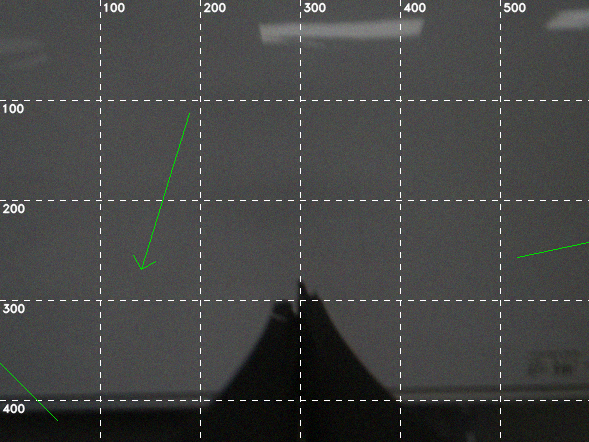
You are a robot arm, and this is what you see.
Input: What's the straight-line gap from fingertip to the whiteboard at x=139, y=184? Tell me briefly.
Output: 0.294 metres, roughly.
